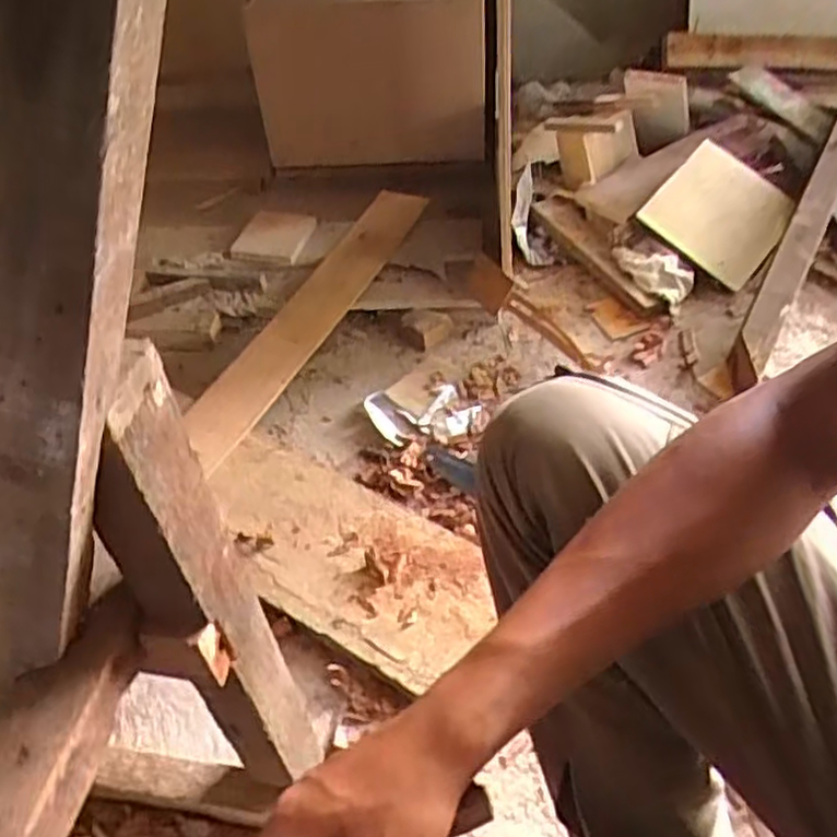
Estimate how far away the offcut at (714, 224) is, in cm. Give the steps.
Opposite edges: (668, 178), (769, 254)
True size ~ 21.2 cm
Apparent size = sqrt((769 - 668)**2 + (254 - 178)**2) = 126 px
Focal length ~ 800 px
Distance from the camera = focal length * true size / apparent size = 800 * 21.2 / 126 = 134.6 cm
